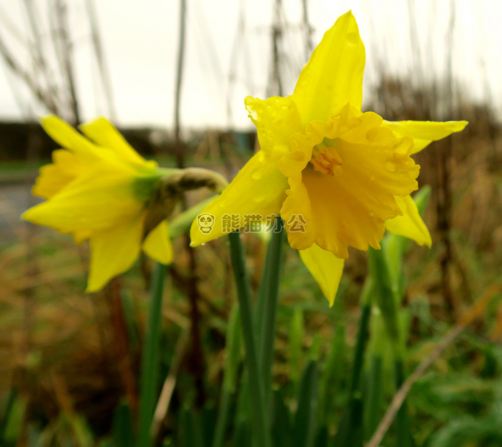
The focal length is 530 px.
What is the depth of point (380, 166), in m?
0.165
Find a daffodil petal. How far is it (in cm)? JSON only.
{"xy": [90, 202], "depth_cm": 18.2}
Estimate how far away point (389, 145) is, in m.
0.158
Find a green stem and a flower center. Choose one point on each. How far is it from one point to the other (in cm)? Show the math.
Green stem: pixel (270, 310), depth: about 15.9 cm
Flower center: pixel (326, 157), depth: about 17.0 cm
Offset in the image plane: about 5.1 cm
Depth offset = 17.0 - 15.9 = 1.1 cm
Distance = sqrt(offset in the image plane^2 + depth offset^2) = sqrt(5.1^2 + 1.1^2) = 5.2 cm
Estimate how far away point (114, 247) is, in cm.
19.7
